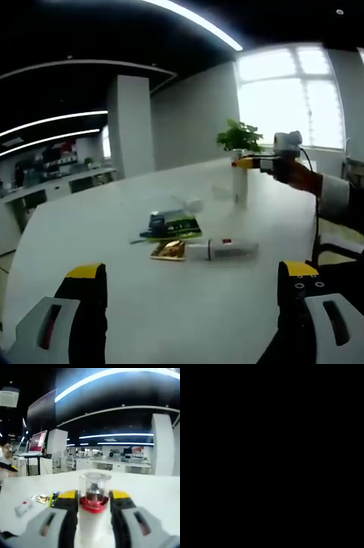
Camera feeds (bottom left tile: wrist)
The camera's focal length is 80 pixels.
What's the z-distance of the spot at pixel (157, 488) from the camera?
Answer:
34.7 centimeters
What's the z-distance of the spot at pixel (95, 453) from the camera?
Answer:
514.9 centimeters
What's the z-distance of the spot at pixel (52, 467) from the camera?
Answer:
208.0 centimeters
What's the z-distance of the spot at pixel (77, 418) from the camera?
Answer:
336.1 centimeters
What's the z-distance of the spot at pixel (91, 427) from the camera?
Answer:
442.2 centimeters
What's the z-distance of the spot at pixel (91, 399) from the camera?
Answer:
216.0 centimeters
